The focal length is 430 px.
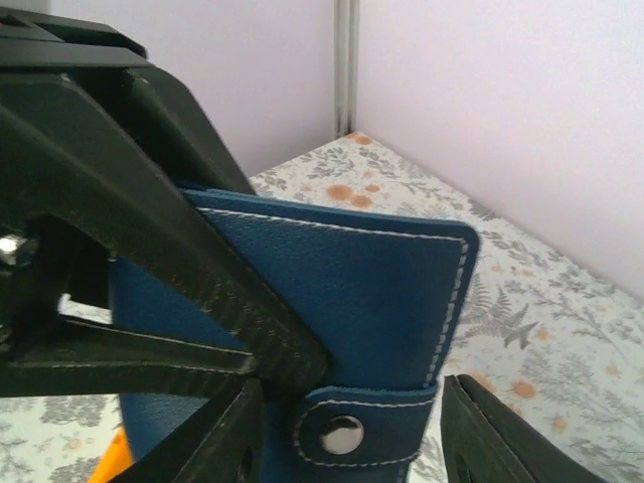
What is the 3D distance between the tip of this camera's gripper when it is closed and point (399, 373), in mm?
12

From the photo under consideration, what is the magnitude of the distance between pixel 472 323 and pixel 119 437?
0.379m

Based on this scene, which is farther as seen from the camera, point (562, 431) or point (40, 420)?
point (40, 420)

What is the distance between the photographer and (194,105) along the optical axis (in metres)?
0.113

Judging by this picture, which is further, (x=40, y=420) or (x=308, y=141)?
(x=308, y=141)

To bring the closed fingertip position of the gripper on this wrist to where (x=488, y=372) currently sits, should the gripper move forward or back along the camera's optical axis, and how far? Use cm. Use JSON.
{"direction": "forward", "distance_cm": 36.5}

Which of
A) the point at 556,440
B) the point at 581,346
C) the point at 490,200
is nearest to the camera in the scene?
the point at 556,440

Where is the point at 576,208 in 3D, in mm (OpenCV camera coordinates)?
(334, -43, 544)

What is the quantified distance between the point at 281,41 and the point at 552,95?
1.304 feet

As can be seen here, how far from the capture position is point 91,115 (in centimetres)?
7.8

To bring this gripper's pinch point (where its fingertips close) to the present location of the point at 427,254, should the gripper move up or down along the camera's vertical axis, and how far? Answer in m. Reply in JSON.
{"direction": "up", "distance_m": 0.032}

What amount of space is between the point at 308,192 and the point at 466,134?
0.257 metres

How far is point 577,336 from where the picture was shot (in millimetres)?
487

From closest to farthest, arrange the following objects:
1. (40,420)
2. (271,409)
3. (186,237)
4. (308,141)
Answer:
(186,237)
(271,409)
(40,420)
(308,141)

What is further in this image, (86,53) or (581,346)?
(581,346)

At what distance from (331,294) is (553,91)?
1.730 ft

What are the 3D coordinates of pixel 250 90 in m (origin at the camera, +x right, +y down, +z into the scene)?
(-0.110, -0.235, 0.678)

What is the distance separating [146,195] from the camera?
79mm

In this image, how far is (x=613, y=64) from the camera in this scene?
434 mm

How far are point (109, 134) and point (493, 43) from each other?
0.572m

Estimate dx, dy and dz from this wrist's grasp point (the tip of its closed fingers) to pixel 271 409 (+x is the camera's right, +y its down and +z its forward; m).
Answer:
(-0.020, 0.004, 0.007)

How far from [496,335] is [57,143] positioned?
50.5 centimetres

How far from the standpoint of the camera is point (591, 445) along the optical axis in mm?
401

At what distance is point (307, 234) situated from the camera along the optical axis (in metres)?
0.089

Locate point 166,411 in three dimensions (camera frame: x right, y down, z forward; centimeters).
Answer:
(-3.8, 4.2, 10.9)

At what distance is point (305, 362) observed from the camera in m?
0.094

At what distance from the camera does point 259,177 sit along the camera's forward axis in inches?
28.25
